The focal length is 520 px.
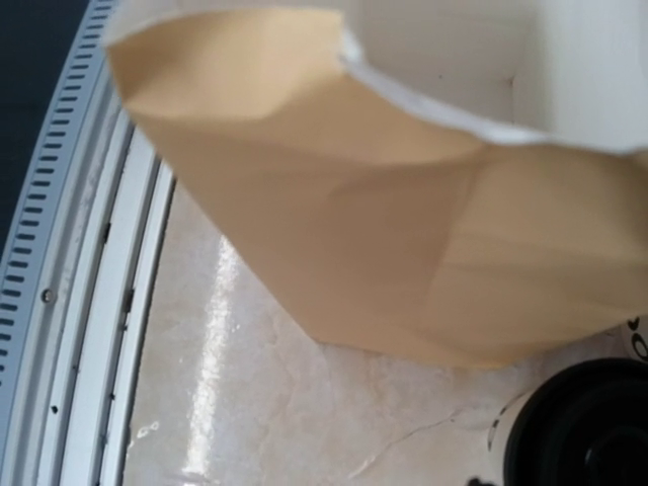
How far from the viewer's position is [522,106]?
0.335 m

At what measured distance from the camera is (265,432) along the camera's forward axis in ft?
0.993

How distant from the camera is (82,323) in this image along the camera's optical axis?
1.100 feet

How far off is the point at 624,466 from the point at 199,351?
24.5 cm

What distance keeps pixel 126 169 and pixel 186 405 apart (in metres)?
0.176

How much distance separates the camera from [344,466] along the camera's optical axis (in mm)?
292

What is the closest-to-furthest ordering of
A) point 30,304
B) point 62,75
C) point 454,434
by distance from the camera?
point 454,434 → point 30,304 → point 62,75

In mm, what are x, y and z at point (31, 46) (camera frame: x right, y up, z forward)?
(-263, 181, 420)

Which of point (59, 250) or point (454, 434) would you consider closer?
point (454, 434)

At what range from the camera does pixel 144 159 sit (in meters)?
0.367

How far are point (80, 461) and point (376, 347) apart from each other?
20.8cm

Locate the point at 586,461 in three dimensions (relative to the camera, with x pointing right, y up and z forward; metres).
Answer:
(0.099, -0.081, 0.170)

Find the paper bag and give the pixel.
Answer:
(334, 203)

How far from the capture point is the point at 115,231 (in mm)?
352

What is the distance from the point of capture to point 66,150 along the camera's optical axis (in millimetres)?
378

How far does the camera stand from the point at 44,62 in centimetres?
41.1

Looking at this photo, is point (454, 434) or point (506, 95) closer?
point (454, 434)

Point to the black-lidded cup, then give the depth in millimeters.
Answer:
[582, 430], 175 millimeters

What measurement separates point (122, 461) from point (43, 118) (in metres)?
0.277
